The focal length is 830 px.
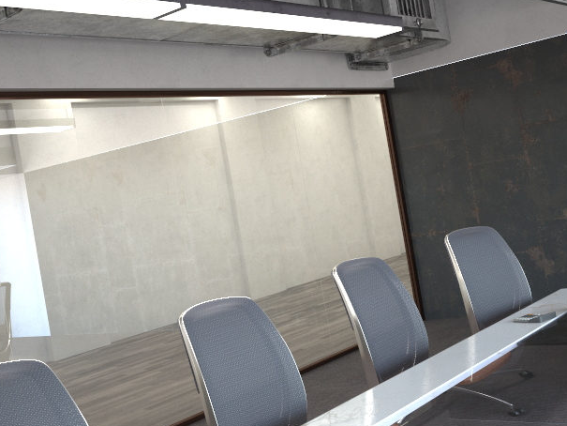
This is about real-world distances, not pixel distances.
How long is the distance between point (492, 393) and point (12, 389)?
151 centimetres

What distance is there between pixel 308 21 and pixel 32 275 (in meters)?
2.33

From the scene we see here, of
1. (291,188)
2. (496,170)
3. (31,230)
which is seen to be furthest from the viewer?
(496,170)

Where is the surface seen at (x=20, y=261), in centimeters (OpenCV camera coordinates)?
(-162, 30, 517)

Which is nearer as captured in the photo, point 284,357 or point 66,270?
point 284,357

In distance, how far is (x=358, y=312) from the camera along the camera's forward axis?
11.9 ft

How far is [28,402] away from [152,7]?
2.00m

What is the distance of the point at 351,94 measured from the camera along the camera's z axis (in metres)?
8.19

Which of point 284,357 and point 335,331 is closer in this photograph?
point 284,357

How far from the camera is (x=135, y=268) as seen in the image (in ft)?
19.2

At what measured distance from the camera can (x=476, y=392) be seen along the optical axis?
281cm

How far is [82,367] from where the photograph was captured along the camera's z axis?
5.44 meters

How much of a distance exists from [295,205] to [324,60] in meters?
1.42

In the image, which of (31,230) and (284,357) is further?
(31,230)

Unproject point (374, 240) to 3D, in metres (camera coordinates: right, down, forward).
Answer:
(0.90, 0.27, 8.19)

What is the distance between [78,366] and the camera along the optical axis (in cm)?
541

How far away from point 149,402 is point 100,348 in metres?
0.56

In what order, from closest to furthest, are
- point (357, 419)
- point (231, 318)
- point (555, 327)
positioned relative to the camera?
point (357, 419), point (231, 318), point (555, 327)

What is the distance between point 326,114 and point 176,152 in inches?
79.3

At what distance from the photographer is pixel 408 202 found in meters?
8.65

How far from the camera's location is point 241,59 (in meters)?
6.79

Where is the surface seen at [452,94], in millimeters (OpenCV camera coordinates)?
(1673, -1176, 8178)

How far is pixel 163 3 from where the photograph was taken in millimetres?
3756
